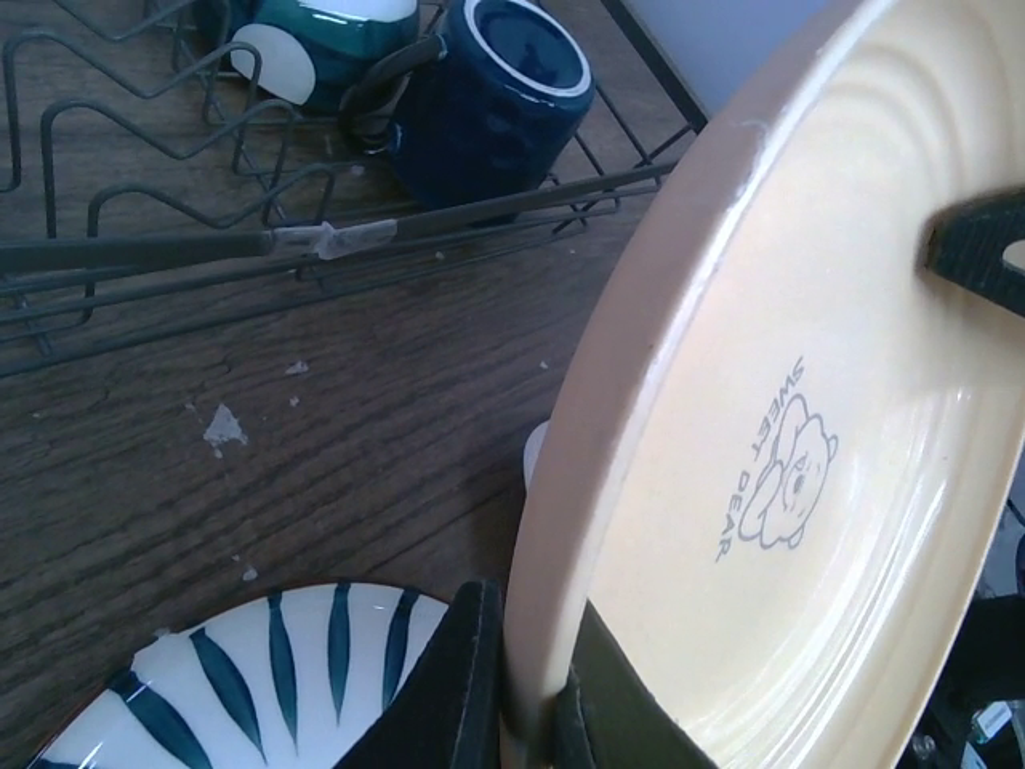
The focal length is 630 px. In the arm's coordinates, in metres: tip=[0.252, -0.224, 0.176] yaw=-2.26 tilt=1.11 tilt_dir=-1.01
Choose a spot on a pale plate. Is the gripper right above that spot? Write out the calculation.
Pale plate: pixel (276, 684)
Where the gripper would land: (265, 716)
Offset right in the picture ~ 0.002 m
Offset up in the picture ~ 0.009 m
Picture right, in the arm's axes = (cos(yaw), sin(yaw)) = (cos(-2.26), sin(-2.26)) = (-0.636, -0.772)
Picture up, in the arm's axes = (-sin(yaw), cos(yaw)) = (0.772, -0.636)
Move = offset right * picture right + offset up * picture up = 0.002 * (-0.636, -0.772) + 0.009 * (0.772, -0.636) = (0.006, -0.007) m
Goal = tip + move = (0.252, -0.224) + (0.006, -0.007) = (0.258, -0.231) m
Length of the move = sqrt(0.006**2 + (-0.007)**2) = 0.009 m
Lined up (within 0.02 m)? 0.009 < 0.02, so yes
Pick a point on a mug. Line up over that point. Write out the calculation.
Mug: pixel (497, 96)
Where the gripper would land: (265, 716)
Offset right in the picture ~ 0.027 m
Offset up in the picture ~ 0.244 m
Picture right, in the arm's axes = (cos(yaw), sin(yaw)) = (cos(-2.26), sin(-2.26)) = (-0.636, -0.772)
Picture up, in the arm's axes = (-sin(yaw), cos(yaw)) = (0.772, -0.636)
Move = offset right * picture right + offset up * picture up = 0.027 * (-0.636, -0.772) + 0.244 * (0.772, -0.636) = (0.171, -0.176) m
Goal = tip + move = (0.252, -0.224) + (0.171, -0.176) = (0.423, -0.400) m
Length of the move = sqrt(0.171**2 + (-0.176)**2) = 0.245 m
Lined up before the move (within 0.02 m)? 0.245 >= 0.02, so no
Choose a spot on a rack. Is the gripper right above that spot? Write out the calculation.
Rack: pixel (144, 144)
Where the gripper would land: (265, 716)
Offset right in the picture ~ -0.102 m
Offset up in the picture ~ 0.227 m
Picture right, in the arm's axes = (cos(yaw), sin(yaw)) = (cos(-2.26), sin(-2.26)) = (-0.636, -0.772)
Picture up, in the arm's axes = (-sin(yaw), cos(yaw)) = (0.772, -0.636)
Move = offset right * picture right + offset up * picture up = -0.102 * (-0.636, -0.772) + 0.227 * (0.772, -0.636) = (0.240, -0.066) m
Goal = tip + move = (0.252, -0.224) + (0.240, -0.066) = (0.492, -0.290) m
Length of the move = sqrt(0.240**2 + (-0.066)**2) = 0.249 m
Lined up (within 0.02 m)? 0.249 >= 0.02, so no
